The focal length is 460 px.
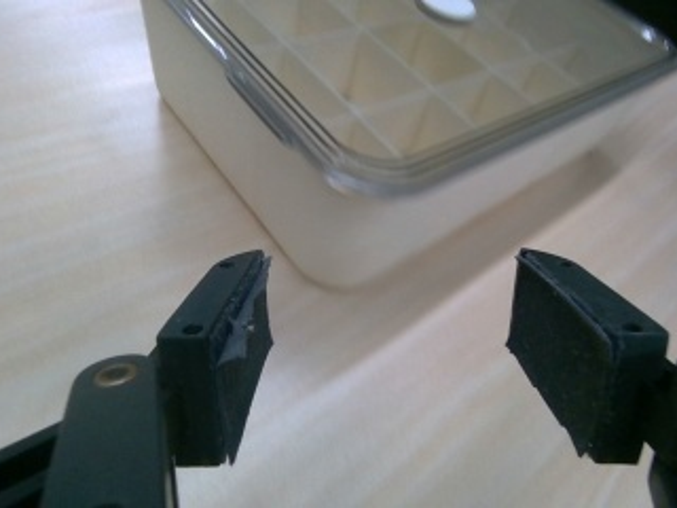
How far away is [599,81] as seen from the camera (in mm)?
244

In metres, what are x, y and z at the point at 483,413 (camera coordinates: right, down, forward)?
(0.065, 0.072, 0.205)

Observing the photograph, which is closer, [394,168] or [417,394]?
[394,168]

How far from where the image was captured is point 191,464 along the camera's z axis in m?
0.074

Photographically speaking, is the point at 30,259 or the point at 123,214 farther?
the point at 123,214

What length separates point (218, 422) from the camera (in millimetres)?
72

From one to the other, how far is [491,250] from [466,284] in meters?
0.033

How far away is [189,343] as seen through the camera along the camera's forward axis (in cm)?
6.9

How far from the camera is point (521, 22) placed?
342 millimetres

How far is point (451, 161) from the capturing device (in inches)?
6.89

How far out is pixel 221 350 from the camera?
0.074 meters

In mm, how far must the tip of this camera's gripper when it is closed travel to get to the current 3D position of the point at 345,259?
83

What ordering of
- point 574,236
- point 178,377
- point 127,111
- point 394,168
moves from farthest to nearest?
1. point 574,236
2. point 127,111
3. point 394,168
4. point 178,377

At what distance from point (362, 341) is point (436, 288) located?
2.10 inches

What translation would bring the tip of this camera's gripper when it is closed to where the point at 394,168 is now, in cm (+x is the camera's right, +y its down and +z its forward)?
(0.8, -3.8, 5.0)

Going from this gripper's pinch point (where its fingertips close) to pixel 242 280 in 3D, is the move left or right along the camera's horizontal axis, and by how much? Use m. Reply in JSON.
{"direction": "left", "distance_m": 0.030}

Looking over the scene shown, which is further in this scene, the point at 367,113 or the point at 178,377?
the point at 367,113

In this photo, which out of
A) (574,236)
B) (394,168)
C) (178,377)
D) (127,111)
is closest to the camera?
(178,377)

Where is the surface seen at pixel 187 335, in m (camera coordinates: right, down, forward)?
(-0.023, 0.012, 0.070)

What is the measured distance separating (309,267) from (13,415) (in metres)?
0.124

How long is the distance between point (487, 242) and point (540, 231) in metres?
0.043

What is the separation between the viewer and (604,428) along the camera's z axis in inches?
2.80

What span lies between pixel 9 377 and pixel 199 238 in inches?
3.67

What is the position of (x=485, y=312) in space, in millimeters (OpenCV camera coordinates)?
(77, 30, 238)

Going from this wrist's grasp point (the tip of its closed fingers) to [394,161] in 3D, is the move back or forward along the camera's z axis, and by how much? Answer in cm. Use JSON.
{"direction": "forward", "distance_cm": 5.1}

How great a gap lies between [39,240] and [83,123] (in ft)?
0.260

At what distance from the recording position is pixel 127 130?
0.838 ft
